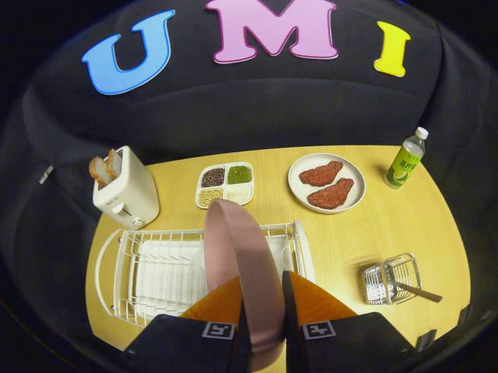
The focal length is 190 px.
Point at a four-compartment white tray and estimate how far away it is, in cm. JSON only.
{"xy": [225, 185], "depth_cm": 48.5}
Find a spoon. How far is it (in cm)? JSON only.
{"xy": [417, 293], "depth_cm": 20.2}
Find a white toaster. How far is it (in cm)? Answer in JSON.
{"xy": [127, 194], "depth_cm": 32.1}
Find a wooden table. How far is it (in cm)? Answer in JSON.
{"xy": [405, 225], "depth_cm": 39.0}
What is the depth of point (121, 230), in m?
0.410
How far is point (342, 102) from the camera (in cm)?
52.7
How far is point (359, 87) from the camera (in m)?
0.477
